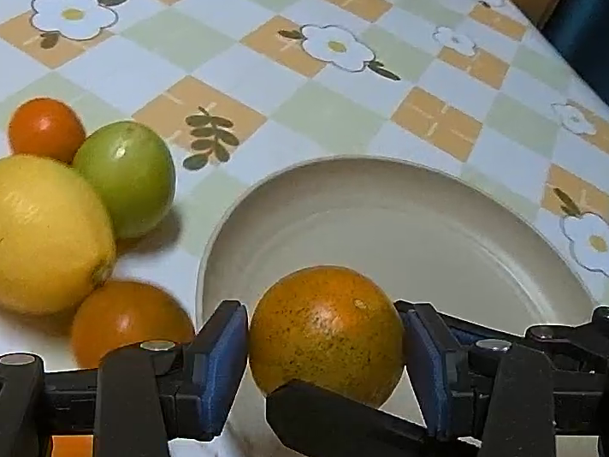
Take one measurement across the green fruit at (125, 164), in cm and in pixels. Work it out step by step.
Physical span ≈ 4.5 cm
Edge pixels: (103, 127), (160, 221)
Apparent span = √((160 − 103)² + (221 − 127)²) = 110 px
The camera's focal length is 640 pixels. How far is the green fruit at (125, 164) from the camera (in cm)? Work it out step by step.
Distance from the camera = focal length × physical span ÷ apparent span = 640 × 4.5 ÷ 110 = 26.2 cm
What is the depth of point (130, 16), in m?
0.39
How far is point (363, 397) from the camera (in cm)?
14.6
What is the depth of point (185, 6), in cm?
42.0
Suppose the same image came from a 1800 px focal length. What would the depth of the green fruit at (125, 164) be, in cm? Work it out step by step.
Distance from the camera = focal length × physical span ÷ apparent span = 1800 × 4.5 ÷ 110 = 73.6 cm
